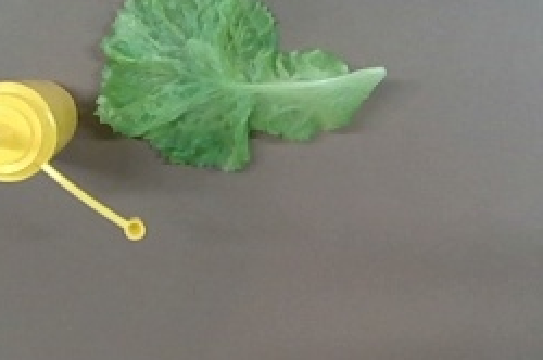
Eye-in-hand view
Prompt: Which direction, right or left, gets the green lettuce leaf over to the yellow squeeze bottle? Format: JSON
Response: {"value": "left"}

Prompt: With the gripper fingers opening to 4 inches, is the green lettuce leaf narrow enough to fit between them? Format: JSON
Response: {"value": false}

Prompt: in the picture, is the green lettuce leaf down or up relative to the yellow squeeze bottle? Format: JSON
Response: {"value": "up"}

